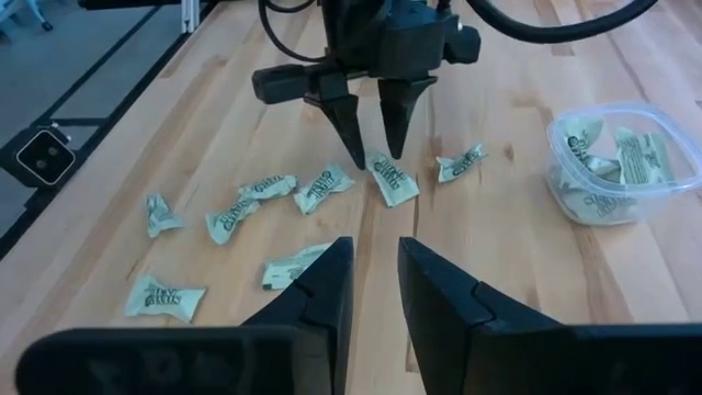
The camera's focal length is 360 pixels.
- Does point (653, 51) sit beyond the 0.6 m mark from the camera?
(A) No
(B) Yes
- (A) No
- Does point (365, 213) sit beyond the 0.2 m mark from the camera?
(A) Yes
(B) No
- (A) Yes
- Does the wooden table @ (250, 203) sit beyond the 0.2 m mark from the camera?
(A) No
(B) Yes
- (B) Yes
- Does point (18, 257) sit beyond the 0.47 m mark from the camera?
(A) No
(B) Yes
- (A) No
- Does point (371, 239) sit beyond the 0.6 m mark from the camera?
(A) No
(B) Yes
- (A) No
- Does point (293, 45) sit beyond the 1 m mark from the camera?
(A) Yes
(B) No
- (B) No
